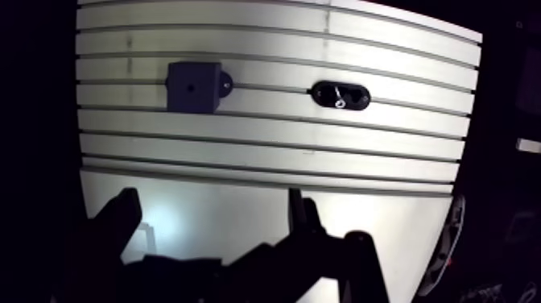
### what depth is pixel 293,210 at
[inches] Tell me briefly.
Roughly 6 inches.

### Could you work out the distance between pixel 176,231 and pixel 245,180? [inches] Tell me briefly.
Estimated: 7 inches.

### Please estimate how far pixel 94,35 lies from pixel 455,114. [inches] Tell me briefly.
28 inches

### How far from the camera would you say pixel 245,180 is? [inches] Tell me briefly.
23 inches, roughly.

